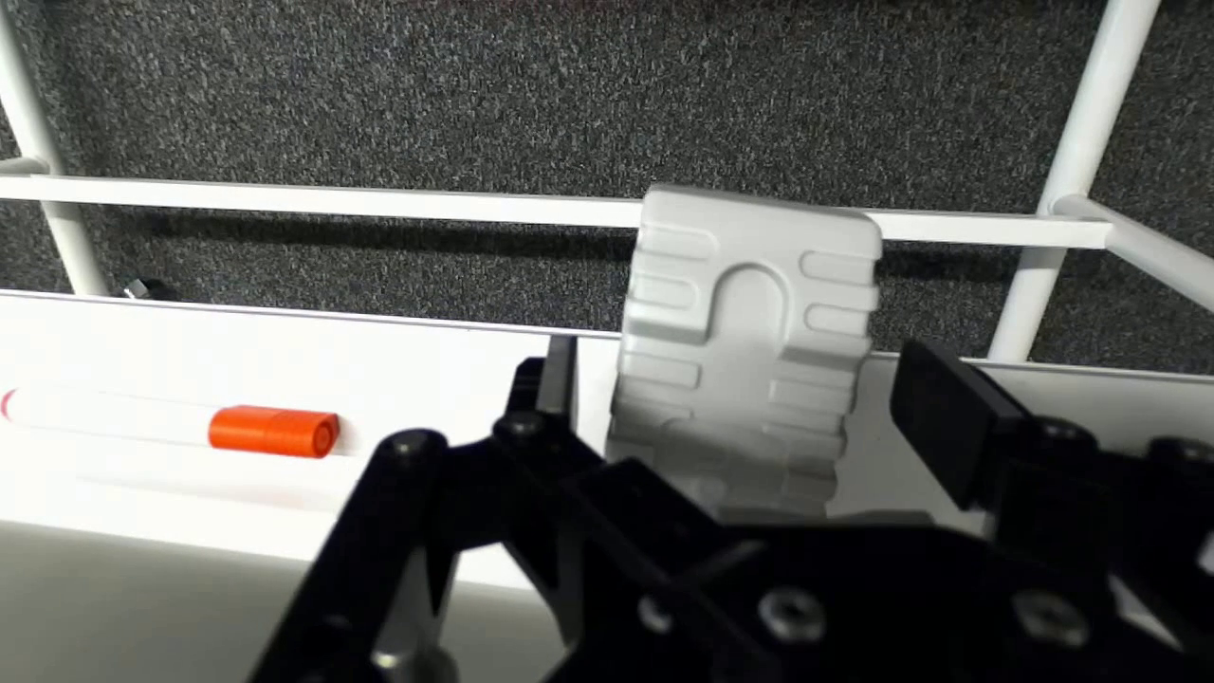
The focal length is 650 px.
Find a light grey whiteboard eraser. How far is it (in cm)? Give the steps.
Position in the image: (750, 314)
Opposite edges: (622, 338), (859, 373)
Size in pixels = √((859 − 622)² + (373 − 338)²) = 240 px
True size ≈ 5.5 cm
Depth = focal length × true size / size in pixels = 650 × 5.5 / 240 = 14.9 cm
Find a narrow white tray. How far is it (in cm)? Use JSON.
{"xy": [456, 371], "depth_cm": 23.7}
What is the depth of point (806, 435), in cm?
15.0
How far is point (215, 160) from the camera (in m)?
0.940
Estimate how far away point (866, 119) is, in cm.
77.6
